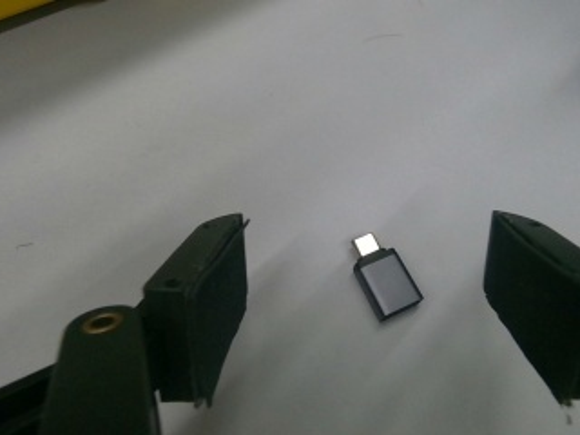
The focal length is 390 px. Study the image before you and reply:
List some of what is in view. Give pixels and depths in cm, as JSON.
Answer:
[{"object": "small grey USB adapter", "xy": [386, 283], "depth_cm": 11.4}]

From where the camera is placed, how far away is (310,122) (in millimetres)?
151

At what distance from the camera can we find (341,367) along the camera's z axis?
0.108 metres

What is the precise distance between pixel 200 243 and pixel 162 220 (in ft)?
0.173

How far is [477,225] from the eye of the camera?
0.427 ft

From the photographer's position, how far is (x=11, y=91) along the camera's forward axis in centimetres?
15.5

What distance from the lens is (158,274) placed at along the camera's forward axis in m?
0.072

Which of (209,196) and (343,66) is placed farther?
(343,66)

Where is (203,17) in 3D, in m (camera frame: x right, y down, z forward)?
(-0.038, -0.091, 0.180)

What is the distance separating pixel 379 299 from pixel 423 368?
2.2 cm

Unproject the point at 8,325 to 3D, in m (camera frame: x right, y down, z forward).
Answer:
(-0.076, 0.029, 0.113)

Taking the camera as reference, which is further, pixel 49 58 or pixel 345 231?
pixel 49 58

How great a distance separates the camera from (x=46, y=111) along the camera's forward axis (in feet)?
0.494

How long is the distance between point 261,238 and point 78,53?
113 millimetres

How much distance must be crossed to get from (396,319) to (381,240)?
2.6 centimetres

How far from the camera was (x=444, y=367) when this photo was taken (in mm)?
107

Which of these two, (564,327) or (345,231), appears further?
(345,231)

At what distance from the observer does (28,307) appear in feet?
0.378
